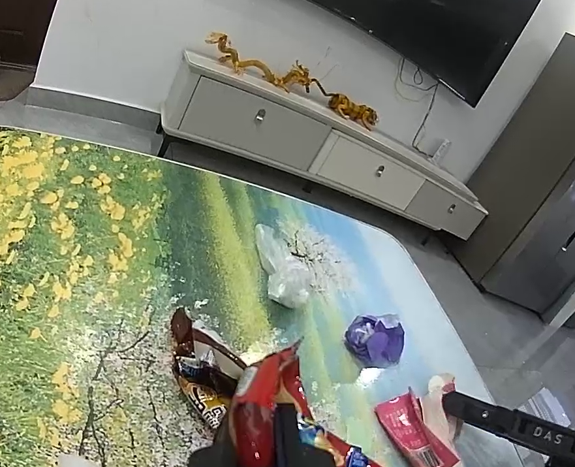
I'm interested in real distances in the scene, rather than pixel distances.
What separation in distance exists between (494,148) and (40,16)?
274.5 centimetres

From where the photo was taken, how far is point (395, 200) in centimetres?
198.9

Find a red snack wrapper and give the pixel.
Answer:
(262,405)

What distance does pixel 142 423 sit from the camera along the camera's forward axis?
18.8 centimetres

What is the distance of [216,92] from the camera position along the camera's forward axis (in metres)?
1.411

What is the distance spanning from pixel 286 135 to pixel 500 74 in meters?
1.424

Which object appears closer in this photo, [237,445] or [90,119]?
[237,445]

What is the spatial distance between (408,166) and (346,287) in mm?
1609

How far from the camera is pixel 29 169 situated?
1.048 ft

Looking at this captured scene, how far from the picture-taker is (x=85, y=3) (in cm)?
129.8

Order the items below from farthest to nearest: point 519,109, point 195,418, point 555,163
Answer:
point 519,109, point 555,163, point 195,418

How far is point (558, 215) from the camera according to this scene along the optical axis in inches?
76.26

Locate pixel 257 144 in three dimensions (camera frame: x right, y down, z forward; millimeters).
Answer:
(-117, -366, 1604)

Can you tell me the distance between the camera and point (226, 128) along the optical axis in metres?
1.522

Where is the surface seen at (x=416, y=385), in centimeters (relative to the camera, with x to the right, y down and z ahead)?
(12.0, 13.4, 33.3)

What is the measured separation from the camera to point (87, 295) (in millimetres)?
241

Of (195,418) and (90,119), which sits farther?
(90,119)

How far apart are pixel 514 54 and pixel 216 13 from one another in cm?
166.8
